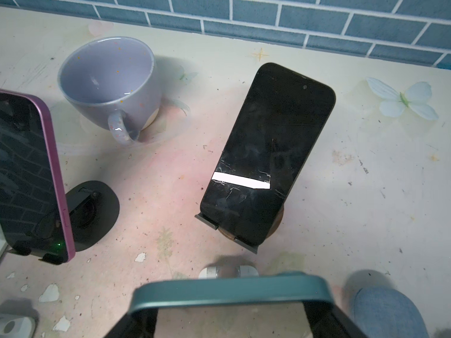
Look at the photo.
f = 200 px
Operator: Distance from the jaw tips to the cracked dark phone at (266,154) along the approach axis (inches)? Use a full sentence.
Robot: Counting only the direction the gripper points, the cracked dark phone at (266,154) is ahead of the jaw tips by 4.5 in.
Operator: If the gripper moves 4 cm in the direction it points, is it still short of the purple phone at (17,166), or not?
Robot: Yes
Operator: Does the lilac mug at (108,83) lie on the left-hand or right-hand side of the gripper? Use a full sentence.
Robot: With the gripper as reference, the lilac mug at (108,83) sits to the left.
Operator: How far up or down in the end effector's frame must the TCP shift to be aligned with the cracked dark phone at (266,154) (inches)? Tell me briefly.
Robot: The gripper should go 1.1 in up.
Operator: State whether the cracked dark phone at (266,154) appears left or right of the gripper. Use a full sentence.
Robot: From the hand's current position, the cracked dark phone at (266,154) is to the right.
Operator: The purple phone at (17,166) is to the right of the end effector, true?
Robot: No
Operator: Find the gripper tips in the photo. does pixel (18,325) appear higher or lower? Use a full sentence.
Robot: Pixel (18,325) is lower in the photo.
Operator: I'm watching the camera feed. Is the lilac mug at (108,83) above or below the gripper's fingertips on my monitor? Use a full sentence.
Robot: The lilac mug at (108,83) appears above the gripper's fingertips in the photo.
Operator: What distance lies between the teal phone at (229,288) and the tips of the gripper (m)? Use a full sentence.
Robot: The straight-line distance between the gripper tips and the teal phone at (229,288) is 0.037 m.
